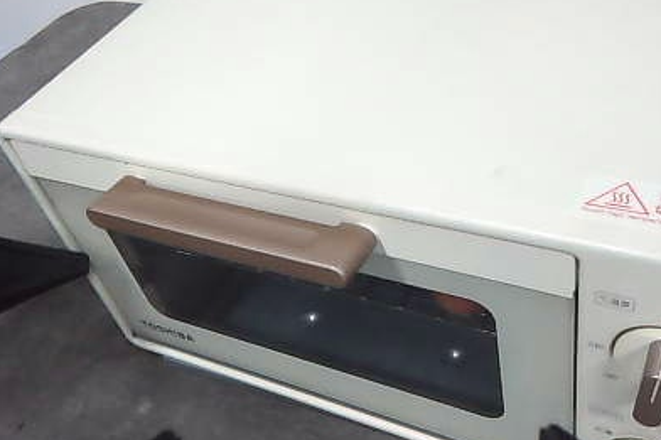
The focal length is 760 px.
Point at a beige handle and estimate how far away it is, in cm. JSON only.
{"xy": [324, 255], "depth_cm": 29.4}
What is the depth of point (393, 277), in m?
0.321
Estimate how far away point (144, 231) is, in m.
0.340
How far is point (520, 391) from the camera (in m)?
0.342
